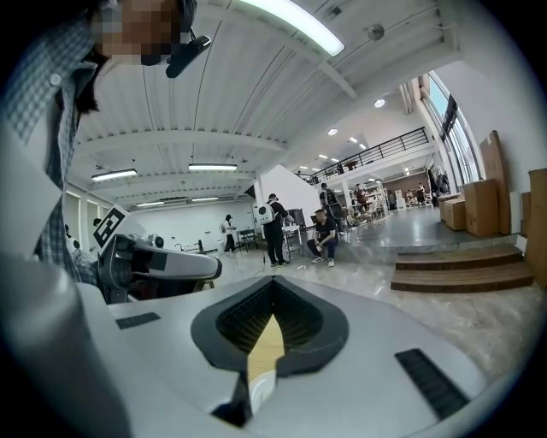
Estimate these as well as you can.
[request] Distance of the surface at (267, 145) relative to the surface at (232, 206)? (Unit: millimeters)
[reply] That's roughly 3302 millimeters.
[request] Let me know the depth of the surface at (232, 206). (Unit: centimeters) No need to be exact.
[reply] Its depth is about 540 centimeters.
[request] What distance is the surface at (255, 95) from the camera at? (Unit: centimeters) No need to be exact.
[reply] 150 centimeters or so.
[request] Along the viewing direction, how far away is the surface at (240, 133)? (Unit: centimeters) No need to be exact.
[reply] It's about 237 centimeters away.
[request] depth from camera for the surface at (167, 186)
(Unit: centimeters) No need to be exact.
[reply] The camera is 384 centimeters from the surface at (167, 186).
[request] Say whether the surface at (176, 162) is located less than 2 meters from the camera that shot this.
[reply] no
